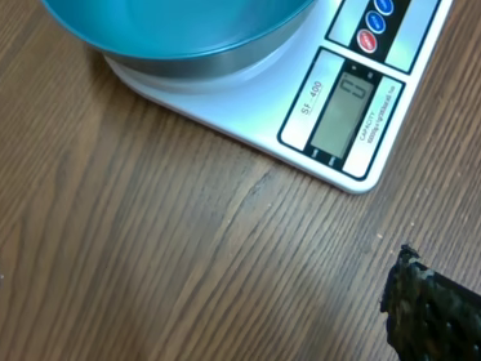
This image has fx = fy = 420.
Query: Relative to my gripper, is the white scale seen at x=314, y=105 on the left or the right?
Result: Right
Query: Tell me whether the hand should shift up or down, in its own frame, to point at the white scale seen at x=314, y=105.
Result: Down
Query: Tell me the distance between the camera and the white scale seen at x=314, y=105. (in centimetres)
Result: ~24.9 centimetres
